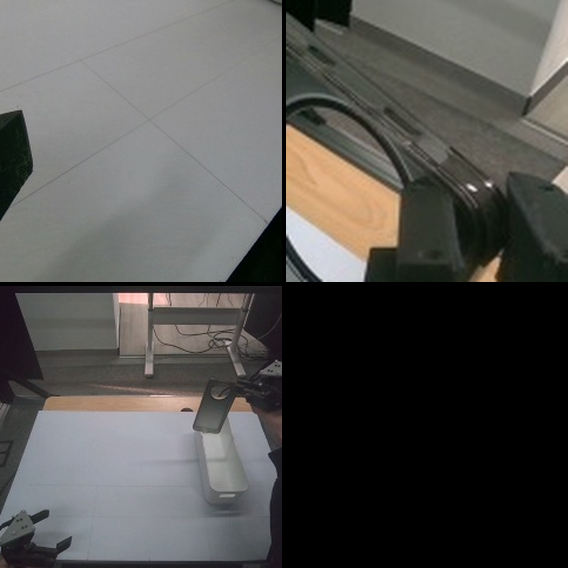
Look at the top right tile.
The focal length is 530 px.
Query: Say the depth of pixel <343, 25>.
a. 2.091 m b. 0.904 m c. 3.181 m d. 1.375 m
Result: a
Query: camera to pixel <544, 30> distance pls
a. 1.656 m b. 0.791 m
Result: a
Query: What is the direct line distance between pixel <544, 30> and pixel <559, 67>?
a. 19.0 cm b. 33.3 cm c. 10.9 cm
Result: b
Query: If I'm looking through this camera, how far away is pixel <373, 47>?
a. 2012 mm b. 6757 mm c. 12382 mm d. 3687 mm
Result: a
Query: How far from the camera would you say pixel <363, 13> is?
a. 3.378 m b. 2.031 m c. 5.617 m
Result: b
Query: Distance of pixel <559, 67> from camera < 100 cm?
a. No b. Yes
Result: a
